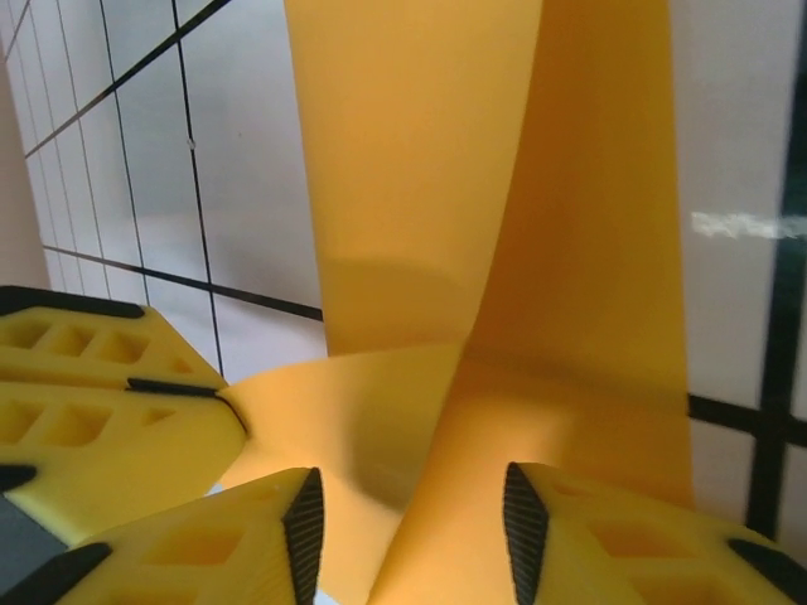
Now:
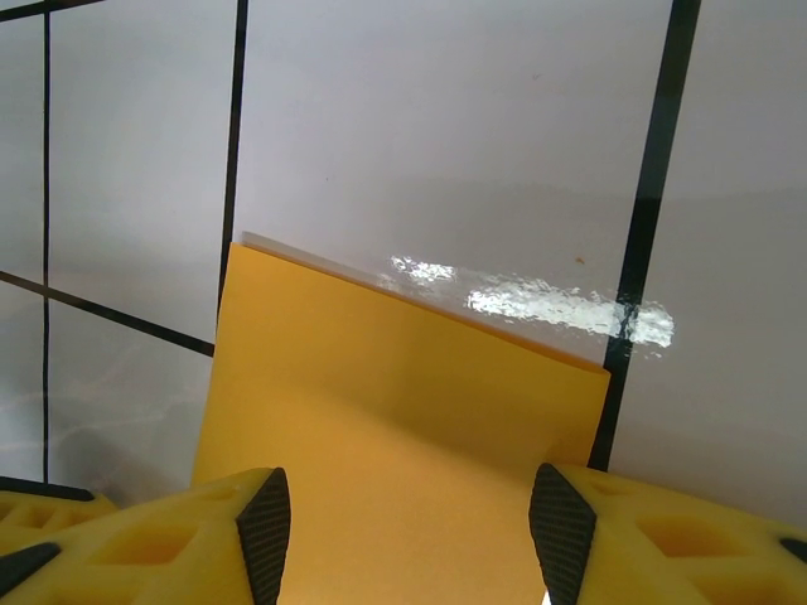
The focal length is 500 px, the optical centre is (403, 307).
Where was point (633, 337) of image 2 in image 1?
out of view
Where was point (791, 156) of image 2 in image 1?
out of view
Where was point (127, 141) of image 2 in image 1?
out of view
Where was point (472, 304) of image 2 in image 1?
out of view
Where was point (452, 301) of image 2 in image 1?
out of view
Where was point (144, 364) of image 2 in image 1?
[154, 86]
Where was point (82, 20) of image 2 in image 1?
out of view
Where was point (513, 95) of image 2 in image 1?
out of view
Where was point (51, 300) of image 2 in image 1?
[117, 90]
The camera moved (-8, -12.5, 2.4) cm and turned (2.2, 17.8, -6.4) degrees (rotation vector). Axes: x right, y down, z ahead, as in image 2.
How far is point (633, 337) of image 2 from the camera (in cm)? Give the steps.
In image 1: out of view, so can't triangulate
Depth ≈ 8.3 cm
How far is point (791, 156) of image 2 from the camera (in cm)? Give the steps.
In image 1: out of view, so can't triangulate
Depth ≈ 7.0 cm
